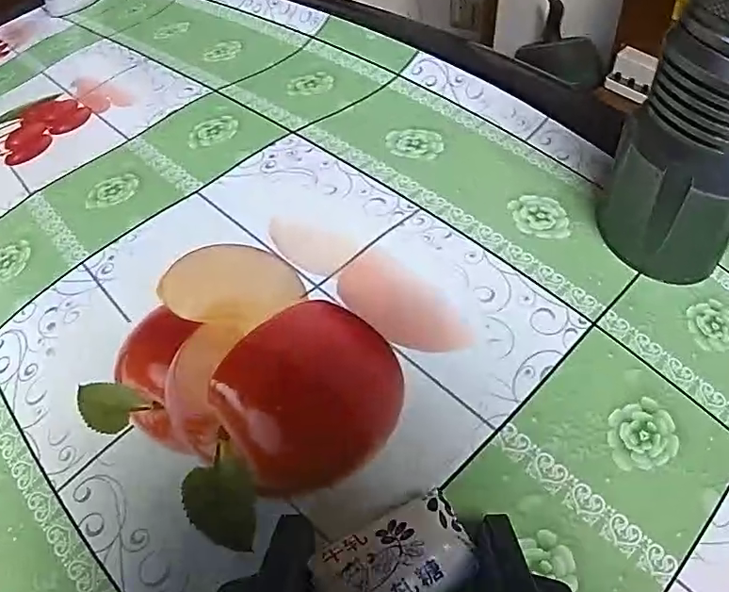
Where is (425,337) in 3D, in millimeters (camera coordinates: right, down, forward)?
(17, 11, 159)

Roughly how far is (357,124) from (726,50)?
144 mm

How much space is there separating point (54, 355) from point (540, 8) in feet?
4.110

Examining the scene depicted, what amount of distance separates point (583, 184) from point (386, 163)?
73 millimetres

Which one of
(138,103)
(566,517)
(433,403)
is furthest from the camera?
(138,103)

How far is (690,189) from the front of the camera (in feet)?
0.477

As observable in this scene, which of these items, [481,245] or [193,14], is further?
[193,14]

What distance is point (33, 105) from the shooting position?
270 mm

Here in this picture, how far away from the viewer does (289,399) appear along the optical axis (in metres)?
0.147

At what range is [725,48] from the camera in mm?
119

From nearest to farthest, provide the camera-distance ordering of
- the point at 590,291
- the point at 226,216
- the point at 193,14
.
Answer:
the point at 590,291 < the point at 226,216 < the point at 193,14

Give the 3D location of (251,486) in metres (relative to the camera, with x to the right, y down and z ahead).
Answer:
(-0.027, 0.045, 0.131)

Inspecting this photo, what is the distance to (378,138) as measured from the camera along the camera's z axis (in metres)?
0.222

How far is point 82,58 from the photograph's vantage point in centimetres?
30.1

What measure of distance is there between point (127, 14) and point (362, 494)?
357 mm

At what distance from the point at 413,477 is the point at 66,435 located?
0.310ft

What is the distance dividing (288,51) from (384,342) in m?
0.185

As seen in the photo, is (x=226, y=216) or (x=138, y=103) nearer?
(x=226, y=216)

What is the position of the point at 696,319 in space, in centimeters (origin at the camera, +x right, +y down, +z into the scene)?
(10.4, 0.4, 16.2)

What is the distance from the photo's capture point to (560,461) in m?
0.133

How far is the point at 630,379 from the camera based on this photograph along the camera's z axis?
0.487ft

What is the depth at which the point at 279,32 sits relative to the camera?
287mm
